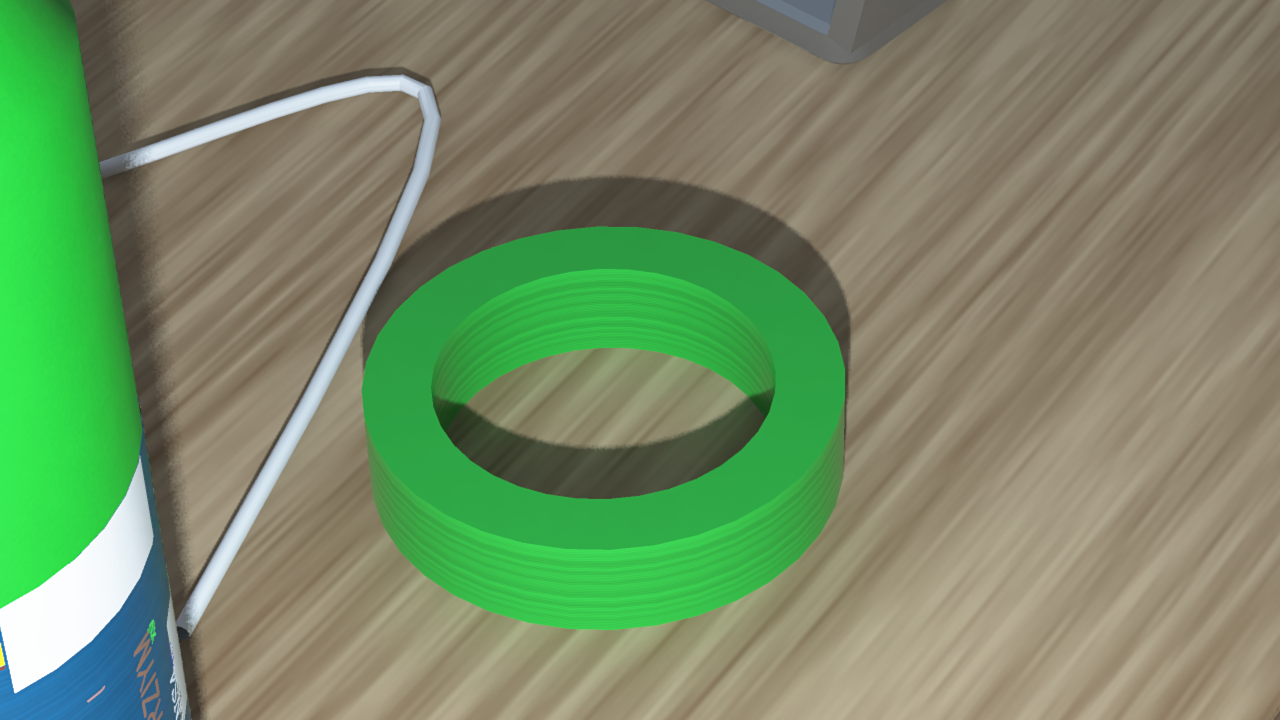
- depth at the point at (128, 303) (cm): 81.9
- depth at the point at (1153, 135) (cm): 85.8
- depth at the point at (190, 678) (cm): 72.7
- depth at the point at (929, 263) (cm): 82.3
- depth at the point at (389, 439) (cm): 74.6
- depth at the point at (241, 17) (cm): 90.5
- the point at (728, 499) z distance from camera (cm): 72.9
- distance between the point at (190, 678) and the point at (389, 439) (cm): 6.7
